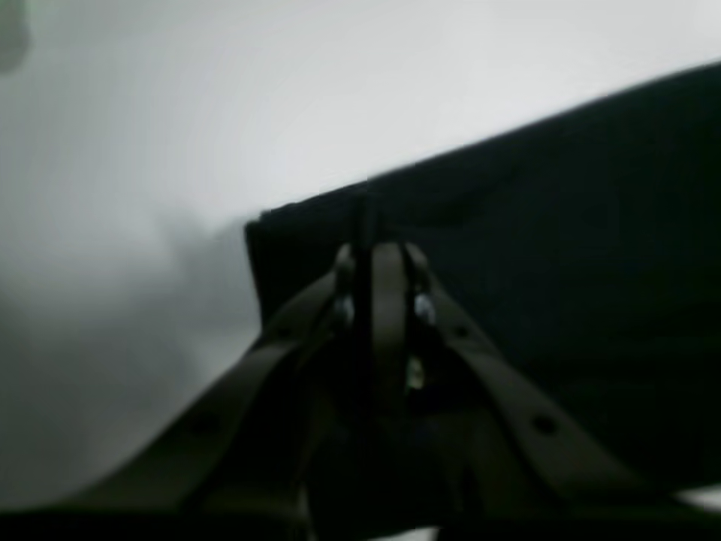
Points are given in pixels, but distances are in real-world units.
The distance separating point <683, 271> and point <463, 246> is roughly 8.9 centimeters.
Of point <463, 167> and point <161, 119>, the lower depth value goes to point <463, 167>.
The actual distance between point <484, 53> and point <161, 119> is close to 17.4 centimeters.
